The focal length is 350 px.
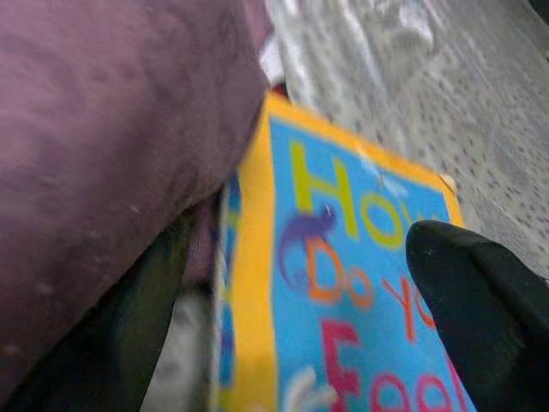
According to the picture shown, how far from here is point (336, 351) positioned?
121 millimetres

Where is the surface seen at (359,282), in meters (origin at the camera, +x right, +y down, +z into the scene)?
(0.034, 0.032, 0.140)

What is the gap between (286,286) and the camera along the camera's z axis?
0.402ft

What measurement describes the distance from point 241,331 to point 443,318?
0.191 ft

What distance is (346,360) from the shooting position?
12.1cm

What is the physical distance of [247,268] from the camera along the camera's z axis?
0.117 meters

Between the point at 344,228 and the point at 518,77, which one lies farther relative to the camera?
the point at 518,77

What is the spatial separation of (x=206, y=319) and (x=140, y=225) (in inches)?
2.11

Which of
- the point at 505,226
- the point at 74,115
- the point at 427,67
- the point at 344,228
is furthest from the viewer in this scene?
the point at 427,67

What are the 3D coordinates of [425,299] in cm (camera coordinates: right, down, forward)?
(3.9, 2.5, 9.1)

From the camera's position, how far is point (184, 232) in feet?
0.297

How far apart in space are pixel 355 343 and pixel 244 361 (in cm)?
4.5

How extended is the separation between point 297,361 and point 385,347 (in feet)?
0.132

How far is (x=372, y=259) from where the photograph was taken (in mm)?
150

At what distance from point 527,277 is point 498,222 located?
0.204 m

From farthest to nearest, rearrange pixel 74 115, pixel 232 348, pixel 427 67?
pixel 427 67
pixel 232 348
pixel 74 115

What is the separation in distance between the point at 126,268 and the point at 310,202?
93mm

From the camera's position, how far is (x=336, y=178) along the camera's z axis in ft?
0.541

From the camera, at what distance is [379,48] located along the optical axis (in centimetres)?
29.3

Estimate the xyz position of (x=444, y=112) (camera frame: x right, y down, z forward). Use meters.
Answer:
(0.141, -0.076, 0.289)

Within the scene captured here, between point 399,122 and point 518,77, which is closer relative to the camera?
point 399,122

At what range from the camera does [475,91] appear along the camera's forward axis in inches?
13.84

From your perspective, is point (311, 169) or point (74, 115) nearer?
point (74, 115)
